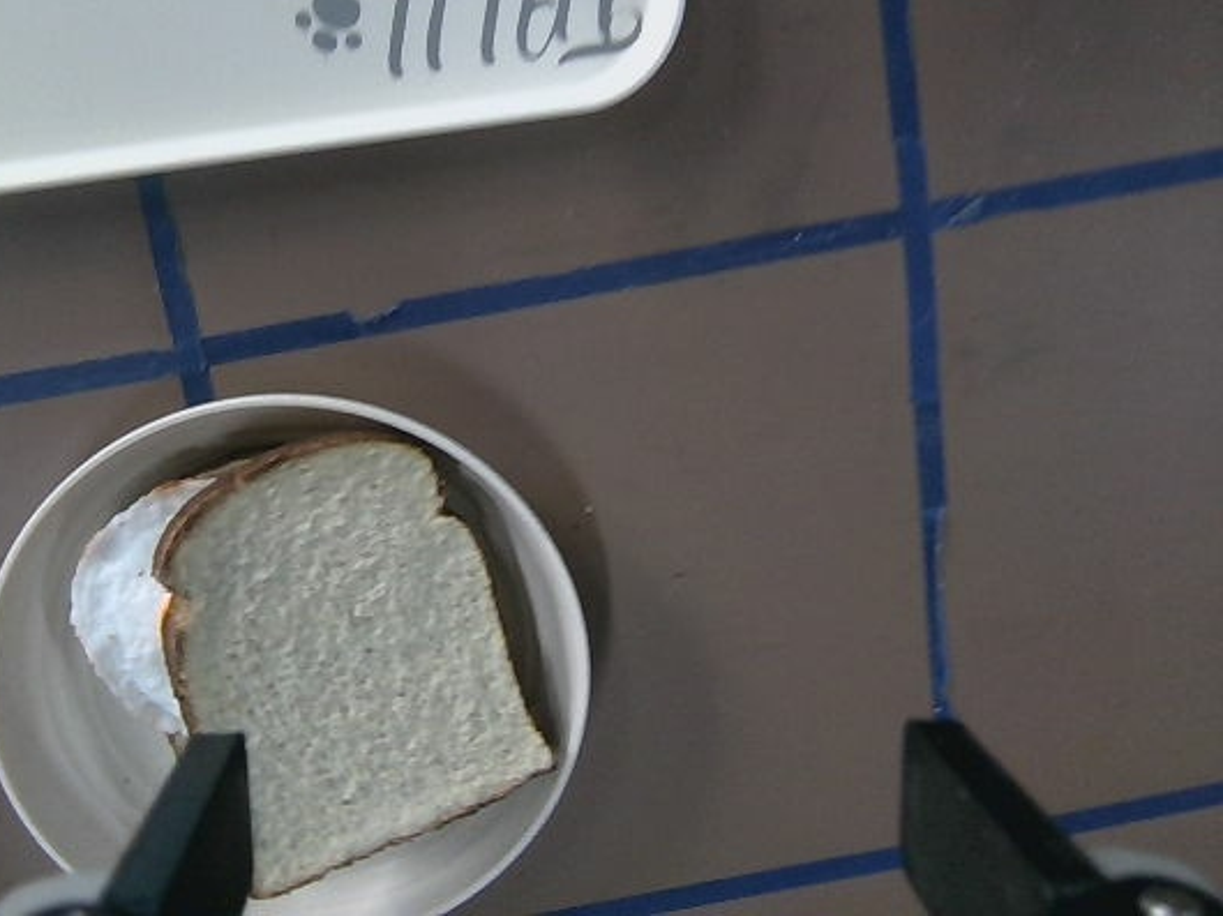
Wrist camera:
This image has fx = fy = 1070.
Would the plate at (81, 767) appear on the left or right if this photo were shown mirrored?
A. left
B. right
B
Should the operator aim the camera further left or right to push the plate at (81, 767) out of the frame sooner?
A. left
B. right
B
